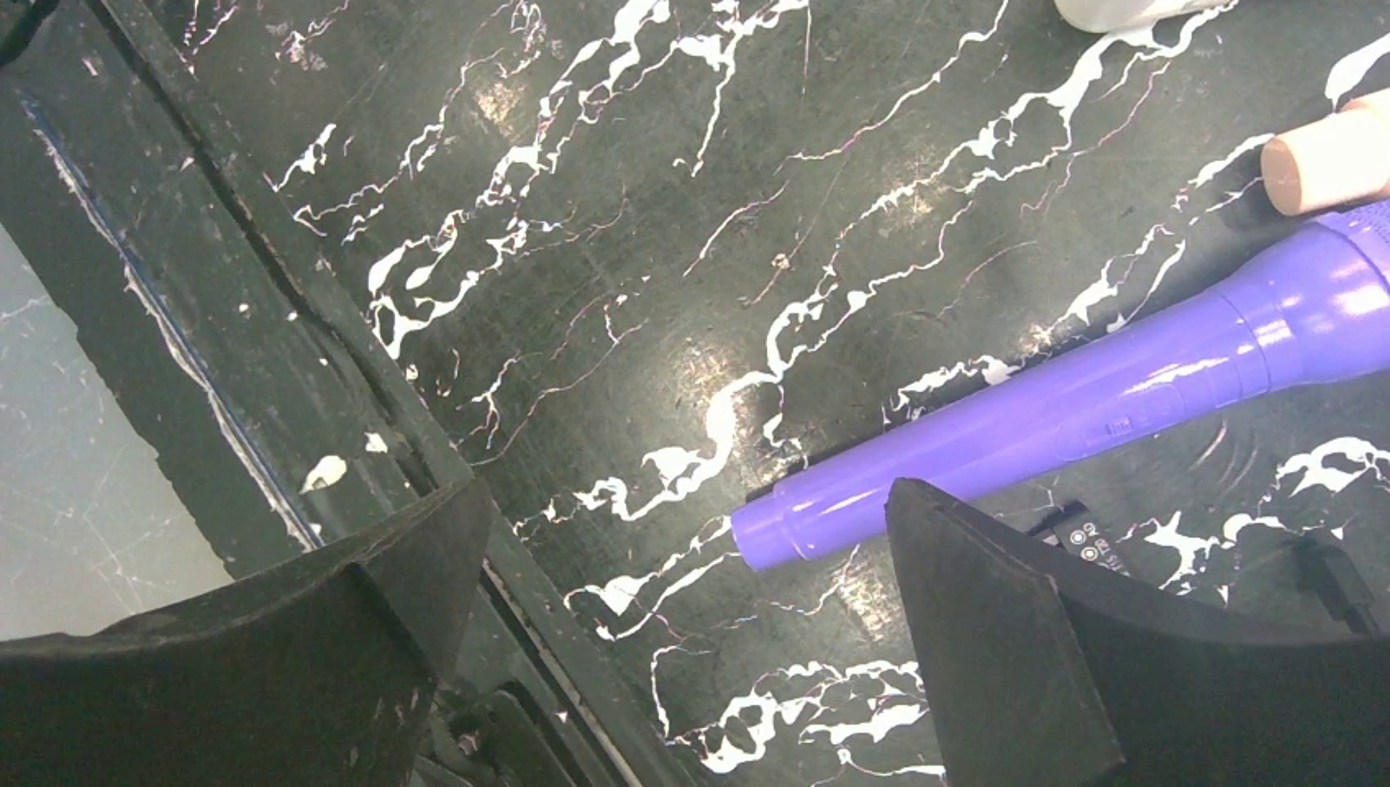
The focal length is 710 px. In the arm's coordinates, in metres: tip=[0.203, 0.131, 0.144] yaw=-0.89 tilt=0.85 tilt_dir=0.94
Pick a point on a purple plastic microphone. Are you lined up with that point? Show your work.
Purple plastic microphone: at (1285, 327)
Going straight down, the gripper lands at: (779, 428)
Offset right in the picture ≈ 0.149 m
Offset up in the picture ≈ 0.036 m
Picture right, in the arm's axes = (cos(yaw), sin(yaw)) = (cos(-0.89), sin(-0.89)) = (0.629, -0.777)
Picture up, in the arm's axes = (-sin(yaw), cos(yaw)) = (0.777, 0.629)
Move = offset right × picture right + offset up × picture up = 0.149 × (0.629, -0.777) + 0.036 × (0.777, 0.629) = (0.122, -0.093) m
Goal = tip + move = (0.203, 0.131) + (0.122, -0.093) = (0.325, 0.038) m
Length of the move = √(0.122² + (-0.093)²) = 0.153 m
Lined up (within 0.02 m)? 0.153 ≥ 0.02, so no
